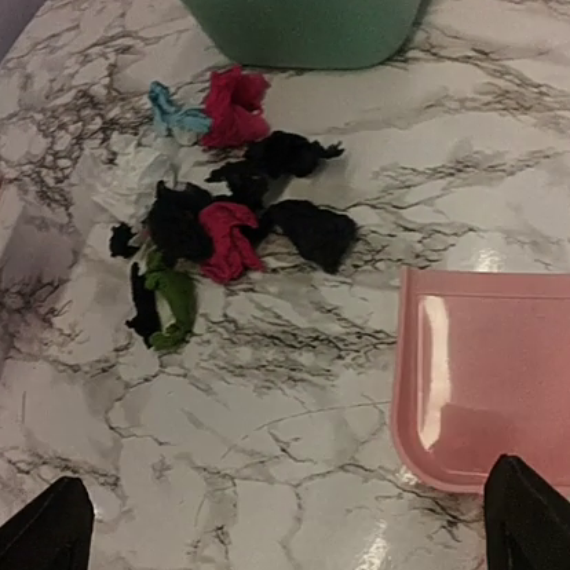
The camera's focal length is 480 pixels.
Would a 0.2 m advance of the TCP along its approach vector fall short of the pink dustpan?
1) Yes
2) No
2
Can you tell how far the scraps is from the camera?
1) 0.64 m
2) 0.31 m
2
